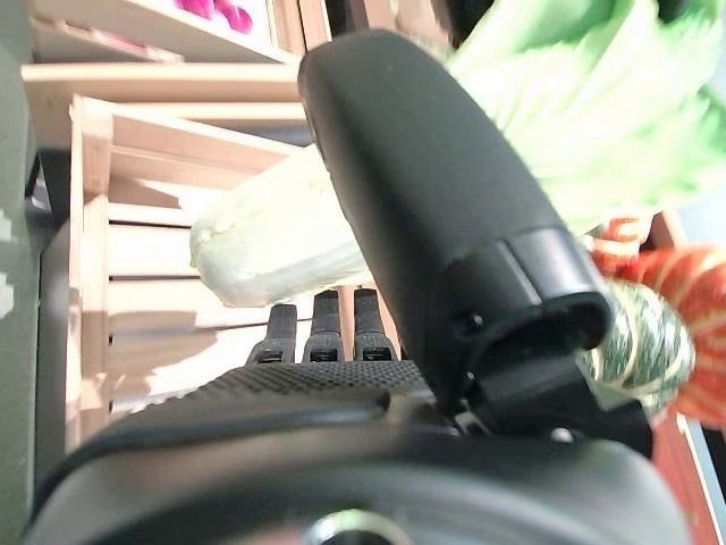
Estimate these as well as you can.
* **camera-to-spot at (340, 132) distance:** 8cm
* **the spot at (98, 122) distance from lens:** 33cm
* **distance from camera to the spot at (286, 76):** 44cm
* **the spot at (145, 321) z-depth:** 41cm
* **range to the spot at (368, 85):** 7cm
